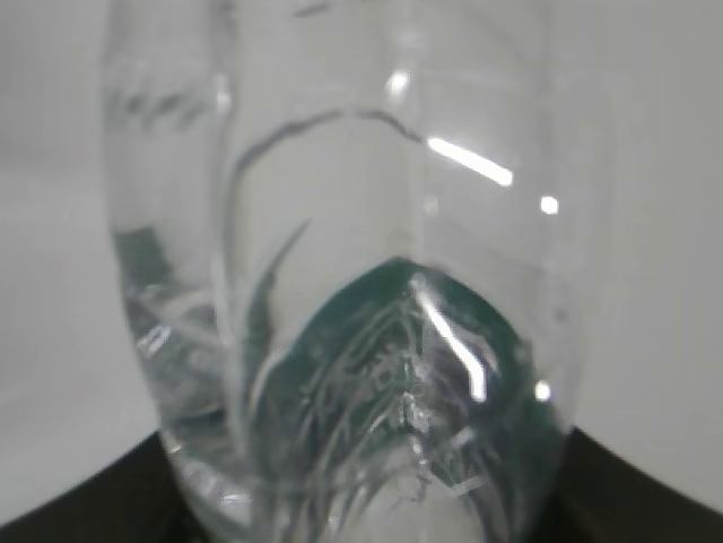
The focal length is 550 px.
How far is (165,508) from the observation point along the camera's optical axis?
0.065 meters

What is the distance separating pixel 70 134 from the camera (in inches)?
9.29

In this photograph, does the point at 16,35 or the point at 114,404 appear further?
the point at 114,404

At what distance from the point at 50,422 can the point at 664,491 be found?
248 mm

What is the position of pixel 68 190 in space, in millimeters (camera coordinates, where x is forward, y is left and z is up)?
(239, 126, 26)

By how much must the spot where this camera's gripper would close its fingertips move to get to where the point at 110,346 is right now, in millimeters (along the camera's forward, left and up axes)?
(150, 122, -21)

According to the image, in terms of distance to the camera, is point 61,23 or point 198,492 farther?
point 61,23

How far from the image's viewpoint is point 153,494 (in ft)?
0.224

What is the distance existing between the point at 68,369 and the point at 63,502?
0.676 ft

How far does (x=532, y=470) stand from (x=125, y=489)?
5.4 centimetres

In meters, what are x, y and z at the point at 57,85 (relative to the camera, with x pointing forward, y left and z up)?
(0.227, 0.125, 0.067)

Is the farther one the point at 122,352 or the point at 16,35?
the point at 122,352

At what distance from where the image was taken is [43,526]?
61 millimetres

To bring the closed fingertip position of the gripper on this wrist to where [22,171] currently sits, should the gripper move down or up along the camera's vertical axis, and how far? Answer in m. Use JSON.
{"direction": "up", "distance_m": 0.056}

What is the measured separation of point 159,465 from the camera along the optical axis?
0.247 feet

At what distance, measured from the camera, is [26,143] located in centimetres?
21.7

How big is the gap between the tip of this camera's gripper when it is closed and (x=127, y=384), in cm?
20.7

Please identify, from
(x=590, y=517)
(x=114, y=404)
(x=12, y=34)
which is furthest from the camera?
(x=114, y=404)

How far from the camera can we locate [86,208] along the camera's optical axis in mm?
249

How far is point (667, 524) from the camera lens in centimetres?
6.0

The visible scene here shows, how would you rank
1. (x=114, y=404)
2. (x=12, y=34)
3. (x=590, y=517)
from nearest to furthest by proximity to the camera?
(x=590, y=517)
(x=12, y=34)
(x=114, y=404)

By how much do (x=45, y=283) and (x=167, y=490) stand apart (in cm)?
19.6

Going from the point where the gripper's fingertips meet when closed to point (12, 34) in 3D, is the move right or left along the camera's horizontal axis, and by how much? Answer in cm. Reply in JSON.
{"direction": "left", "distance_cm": 12.9}

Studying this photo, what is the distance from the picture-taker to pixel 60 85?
22.9cm

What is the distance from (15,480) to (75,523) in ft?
0.679

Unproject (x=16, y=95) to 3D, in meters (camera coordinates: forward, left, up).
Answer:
(0.210, 0.131, 0.058)
